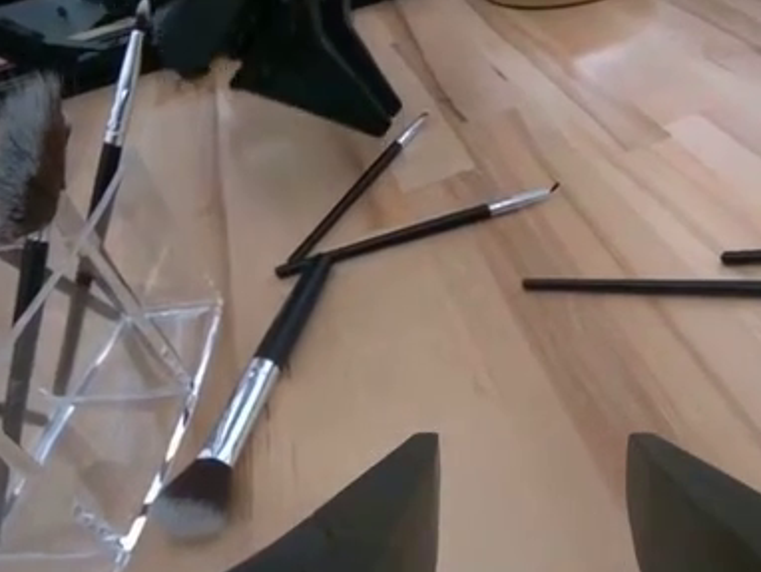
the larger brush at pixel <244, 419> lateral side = left
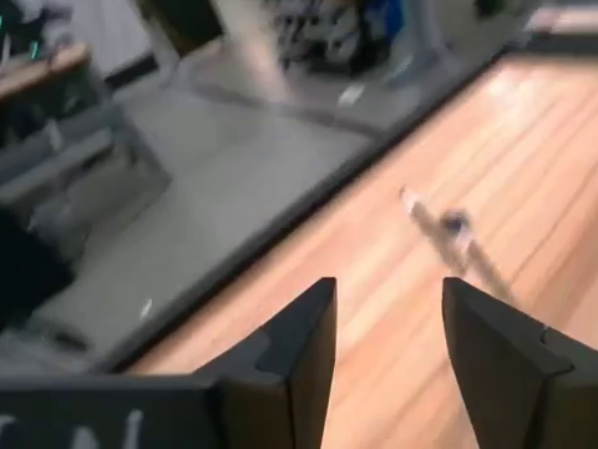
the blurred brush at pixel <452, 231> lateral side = right
